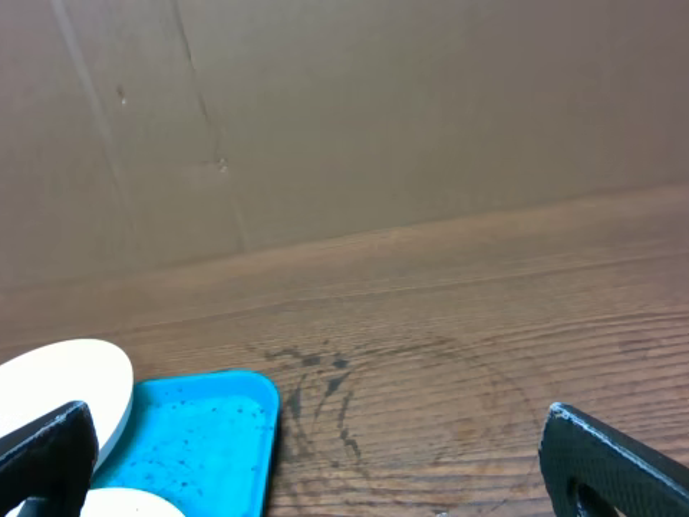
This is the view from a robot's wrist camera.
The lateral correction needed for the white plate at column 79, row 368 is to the left.
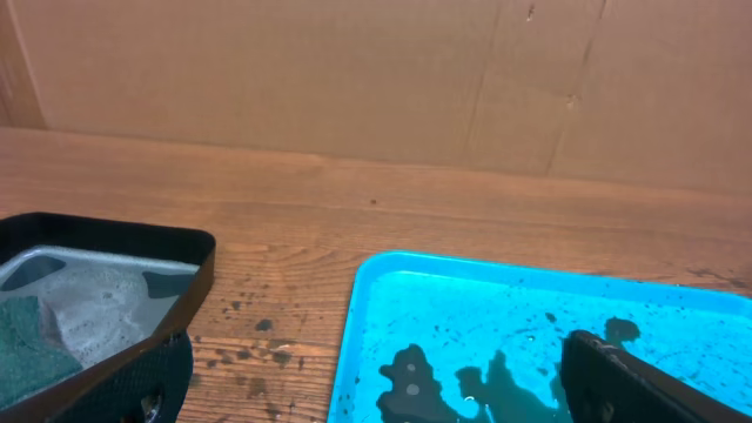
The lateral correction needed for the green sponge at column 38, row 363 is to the left.
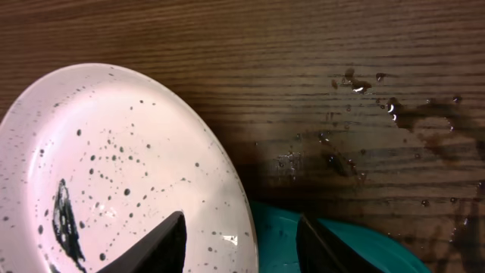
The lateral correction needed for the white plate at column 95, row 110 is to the left.
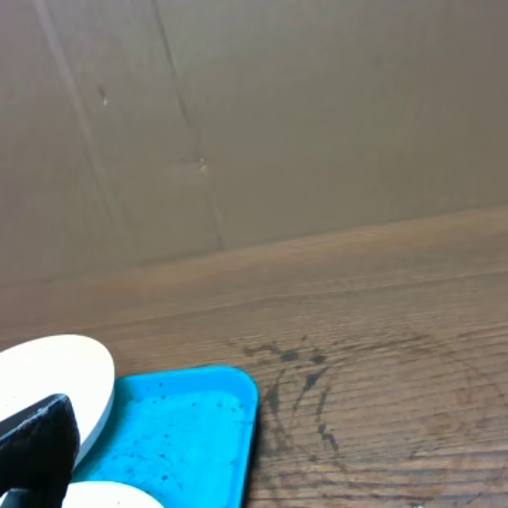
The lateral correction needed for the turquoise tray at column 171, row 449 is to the left.
